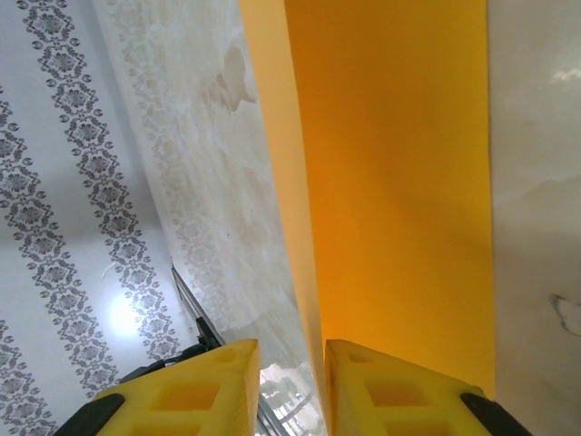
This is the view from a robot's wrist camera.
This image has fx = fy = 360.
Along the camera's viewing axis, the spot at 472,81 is 6.9 cm out.
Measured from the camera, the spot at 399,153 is 8.6 cm away.
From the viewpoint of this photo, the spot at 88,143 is 64.2 cm away.
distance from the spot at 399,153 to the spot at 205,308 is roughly 46.4 cm
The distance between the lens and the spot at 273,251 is 19.6 cm.
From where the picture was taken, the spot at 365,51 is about 8.6 cm away.
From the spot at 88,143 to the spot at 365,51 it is 68.4 cm.
